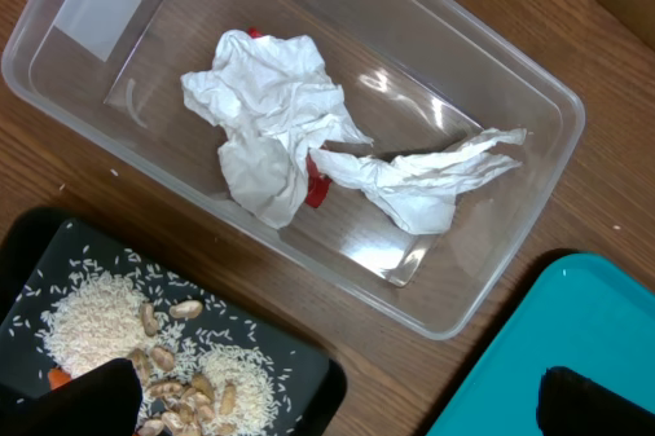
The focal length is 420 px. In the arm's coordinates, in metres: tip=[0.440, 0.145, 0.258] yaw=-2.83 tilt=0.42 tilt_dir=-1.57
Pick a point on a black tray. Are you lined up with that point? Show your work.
Black tray: at (9, 374)
Where the gripper would land: (298, 257)
Error right in the image ≈ -0.227 m
Error up in the image ≈ -0.094 m
Image right, in the arm's axes = (cos(yaw), sin(yaw)) = (cos(-2.83), sin(-2.83)) = (-0.952, -0.307)
Image up, in the arm's axes = (-sin(yaw), cos(yaw)) = (0.307, -0.952)
Move = error right × image right + error up × image up = -0.227 × (-0.952, -0.307) + (-0.094) × (0.307, -0.952) = (0.187, 0.159) m
Goal = tip + move = (0.440, 0.145) + (0.187, 0.159) = (0.627, 0.304) m
Distance to move = √(0.187² + 0.159²) = 0.245 m
Lined up (within 0.02 m)? 0.245 ≥ 0.02, so no
